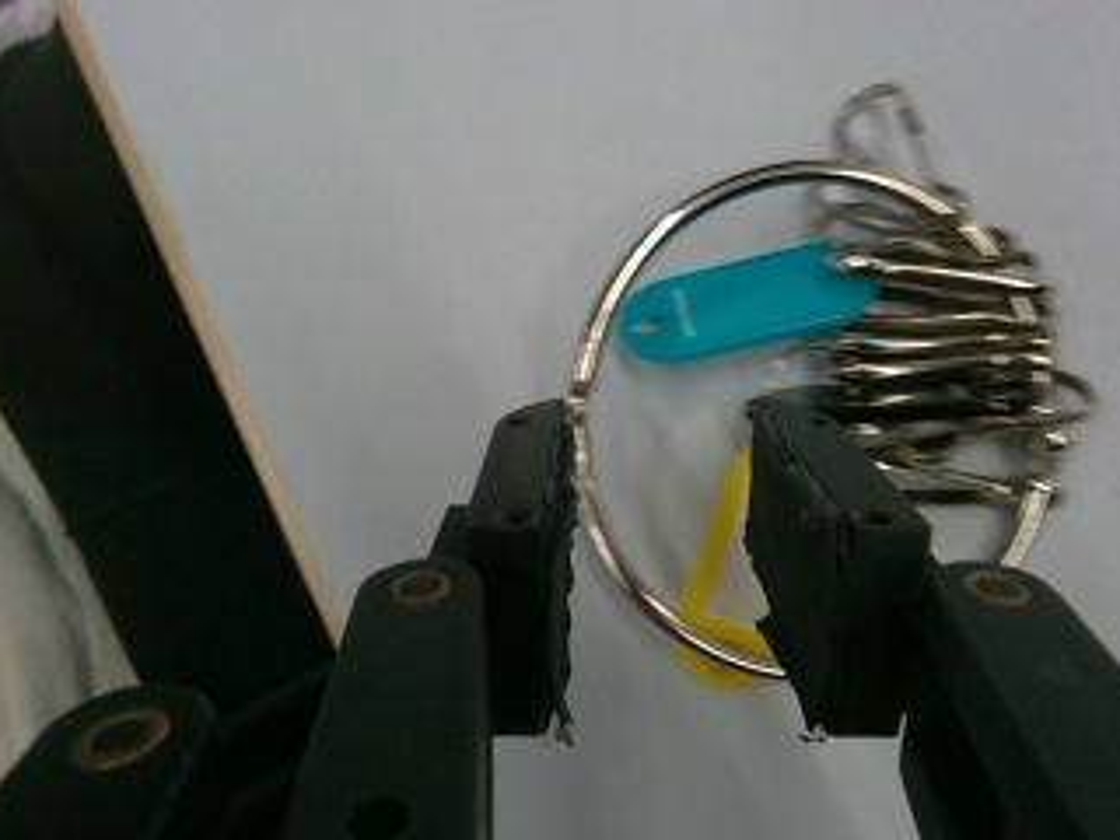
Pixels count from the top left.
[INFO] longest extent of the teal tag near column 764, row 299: 4.6 centimetres.
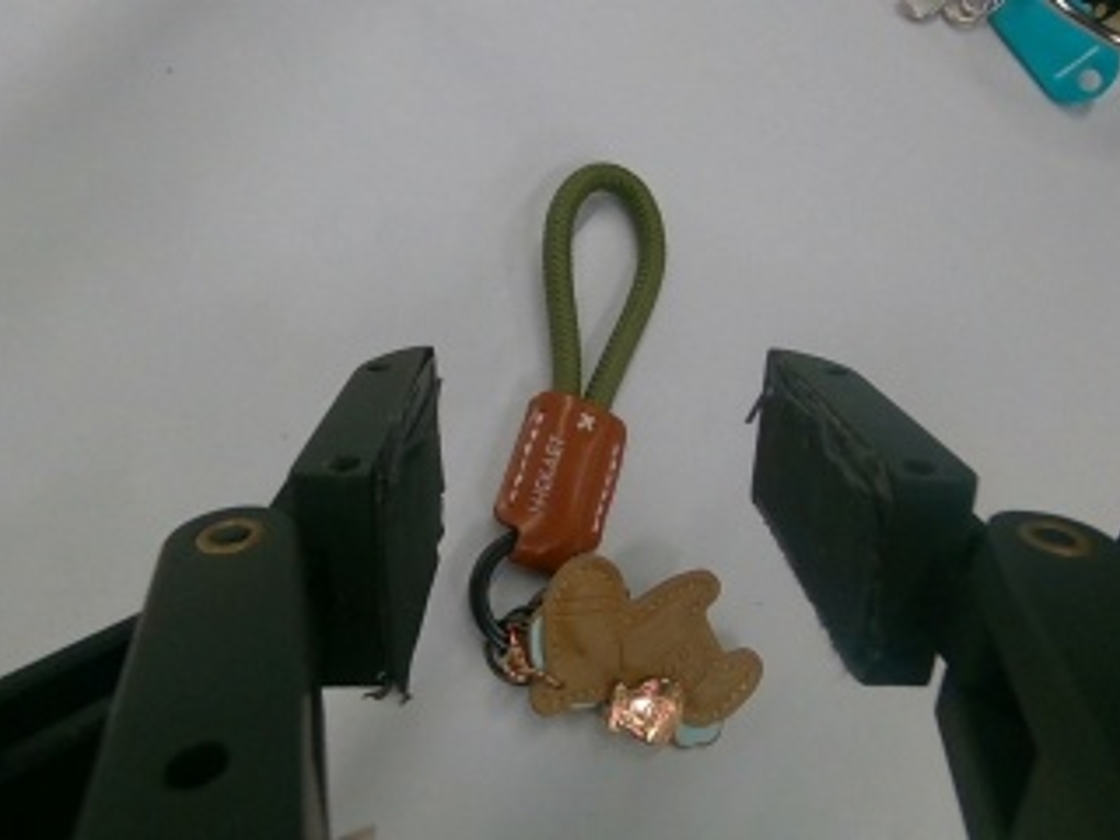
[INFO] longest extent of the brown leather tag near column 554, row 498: 3.9 centimetres.
